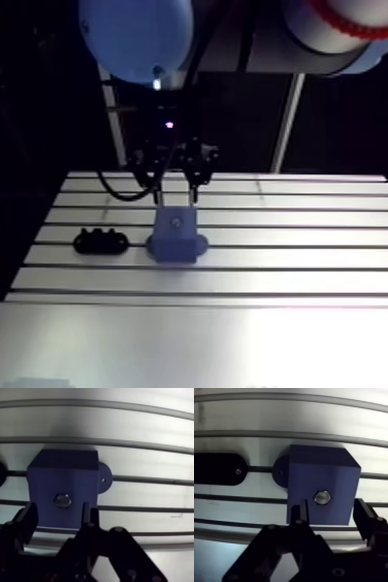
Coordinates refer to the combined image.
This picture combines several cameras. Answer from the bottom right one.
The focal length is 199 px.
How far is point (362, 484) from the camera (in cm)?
28.5
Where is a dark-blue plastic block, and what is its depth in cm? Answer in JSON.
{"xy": [321, 475], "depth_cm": 20.0}
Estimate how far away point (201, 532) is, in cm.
32.1
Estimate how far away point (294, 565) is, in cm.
34.6
